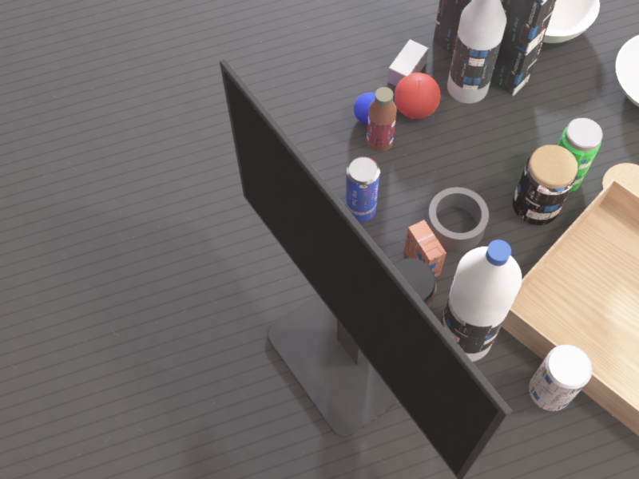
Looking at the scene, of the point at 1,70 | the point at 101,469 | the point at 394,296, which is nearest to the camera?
the point at 394,296

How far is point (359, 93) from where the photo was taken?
62.31 inches

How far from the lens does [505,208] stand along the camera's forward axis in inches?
57.81

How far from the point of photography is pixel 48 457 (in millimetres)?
1282

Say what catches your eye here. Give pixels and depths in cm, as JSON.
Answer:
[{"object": "monitor", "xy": [357, 306], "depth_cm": 109.5}, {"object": "box", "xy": [424, 247], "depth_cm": 134.0}]

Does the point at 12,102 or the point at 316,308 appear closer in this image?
the point at 316,308

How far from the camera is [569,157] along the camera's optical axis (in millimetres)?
1353

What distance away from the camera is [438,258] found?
1.34 meters

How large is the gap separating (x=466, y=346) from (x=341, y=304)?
239mm

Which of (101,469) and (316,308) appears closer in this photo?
(101,469)

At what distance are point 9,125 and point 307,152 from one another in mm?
550

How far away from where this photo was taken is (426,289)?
1271mm

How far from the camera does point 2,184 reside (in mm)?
1501

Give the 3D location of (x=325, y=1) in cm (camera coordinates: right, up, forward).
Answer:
(1.2, 47.2, 168.6)

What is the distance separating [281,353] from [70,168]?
0.52 metres

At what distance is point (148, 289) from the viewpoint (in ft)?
4.61

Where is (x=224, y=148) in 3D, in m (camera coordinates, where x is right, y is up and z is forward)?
(-0.172, 0.163, 1.530)

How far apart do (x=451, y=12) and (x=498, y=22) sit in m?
0.16
